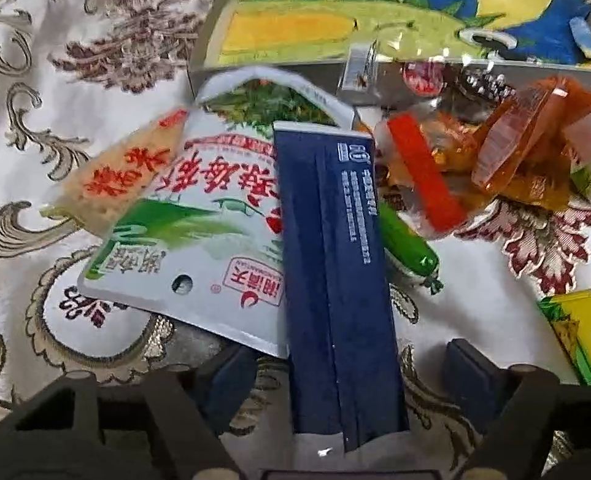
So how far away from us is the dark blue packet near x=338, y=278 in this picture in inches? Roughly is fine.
6
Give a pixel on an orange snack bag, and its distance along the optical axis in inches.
x=501, y=156, 7 inches
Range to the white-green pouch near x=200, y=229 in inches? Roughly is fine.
6
